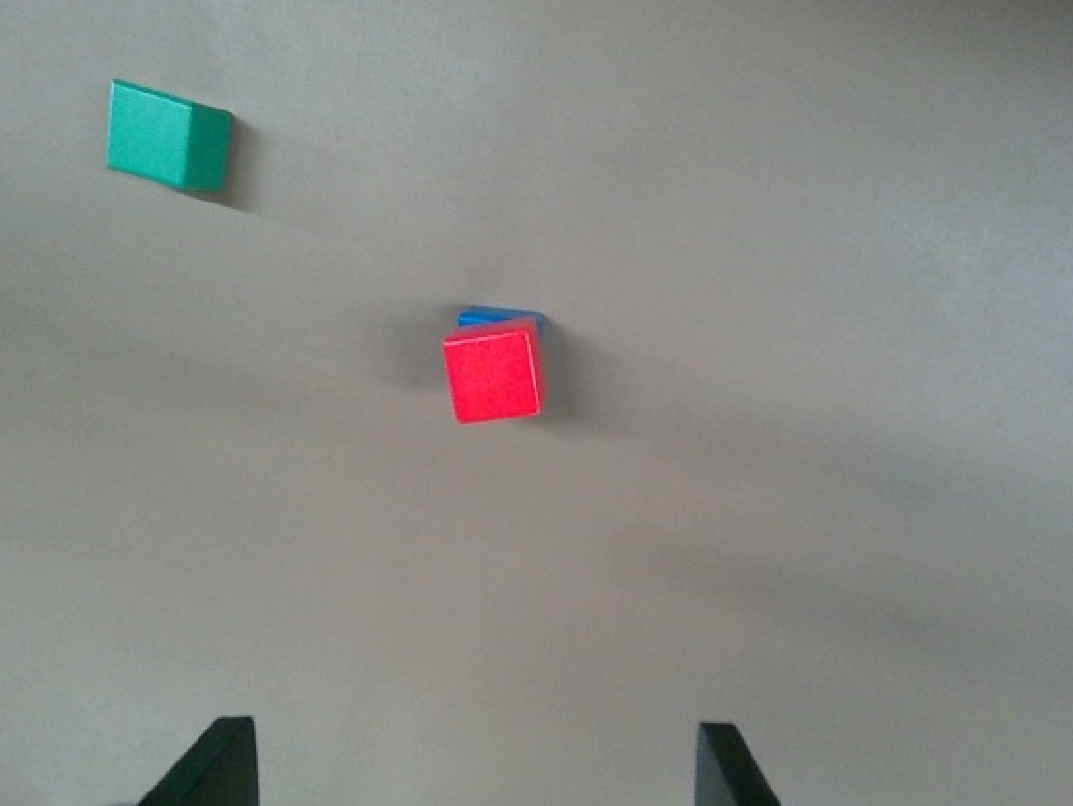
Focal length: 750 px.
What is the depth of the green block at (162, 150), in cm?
43.2
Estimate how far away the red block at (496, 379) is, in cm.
42.6
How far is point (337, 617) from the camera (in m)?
0.59
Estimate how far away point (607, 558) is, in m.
0.56
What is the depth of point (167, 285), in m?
0.52
